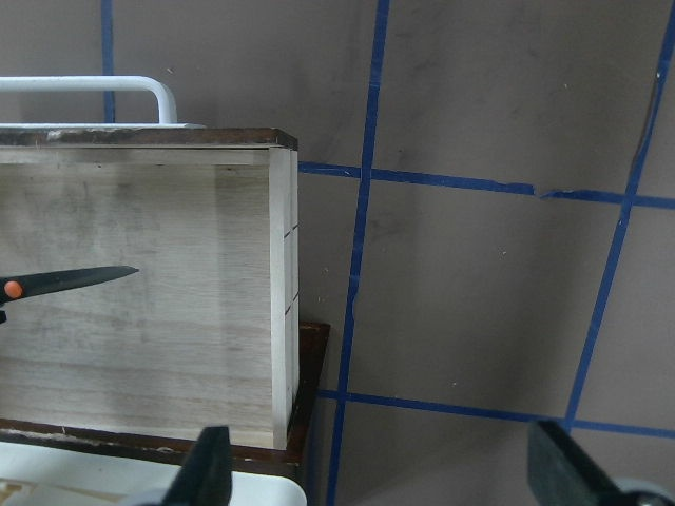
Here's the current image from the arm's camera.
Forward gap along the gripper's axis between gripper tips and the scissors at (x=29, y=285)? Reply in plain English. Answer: Measured along the approach axis, the fingertips are short of the scissors at (x=29, y=285) by 12.6 cm.
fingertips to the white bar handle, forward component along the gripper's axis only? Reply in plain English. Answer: The approach-axis offset between the TCP and the white bar handle is 16.9 cm.
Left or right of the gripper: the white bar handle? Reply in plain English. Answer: With the gripper as reference, the white bar handle sits to the left.
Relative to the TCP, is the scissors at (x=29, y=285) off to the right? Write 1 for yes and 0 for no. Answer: 0
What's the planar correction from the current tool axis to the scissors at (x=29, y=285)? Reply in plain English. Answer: In the end effector's frame, pointing the fingers straight at the scissors at (x=29, y=285) calls for a shift of 19.5 cm to the left and 2.7 cm up.
